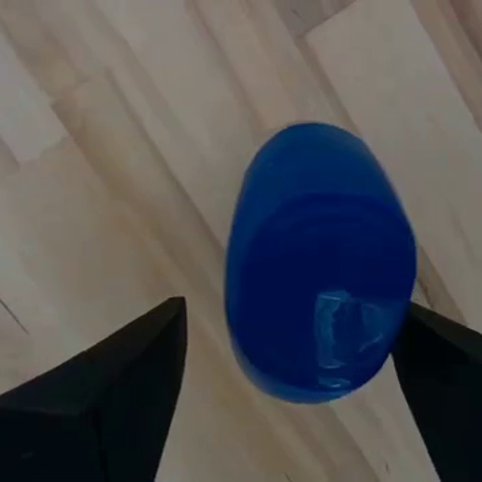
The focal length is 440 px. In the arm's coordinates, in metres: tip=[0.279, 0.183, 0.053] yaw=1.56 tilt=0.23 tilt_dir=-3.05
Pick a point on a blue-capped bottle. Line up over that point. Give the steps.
Blue-capped bottle: at (322, 263)
Spot straight below the gripper: (297, 320)
Error right in the picture ≈ 0.004 m
Error up in the picture ≈ 0.018 m
Picture right, in the arm's axes = (cos(yaw), sin(yaw)) = (cos(1.56), sin(1.56)) = (0.011, 1.000)
Picture up, in the arm's axes = (-sin(yaw), cos(yaw)) = (-1.000, 0.011)
Move = error right · picture right + error up · picture up = 0.004 · (0.011, 1.000) + 0.018 · (-1.000, 0.011) = (-0.018, 0.004) m
New position = tip + move = (0.279, 0.183) + (-0.018, 0.004) = (0.261, 0.187) m
Length of the move = √((-0.018)² + 0.004²) = 0.018 m
Lined up before moving (within 0.02 m)? 0.018 < 0.02, so yes
